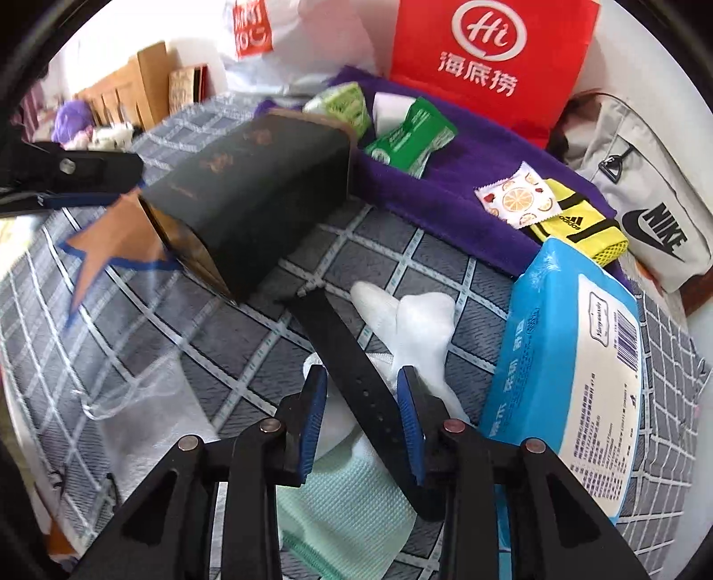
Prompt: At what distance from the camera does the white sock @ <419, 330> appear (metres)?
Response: 0.110 meters

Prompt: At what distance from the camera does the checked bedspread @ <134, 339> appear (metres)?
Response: 0.126 meters

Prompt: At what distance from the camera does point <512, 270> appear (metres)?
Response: 0.166 meters

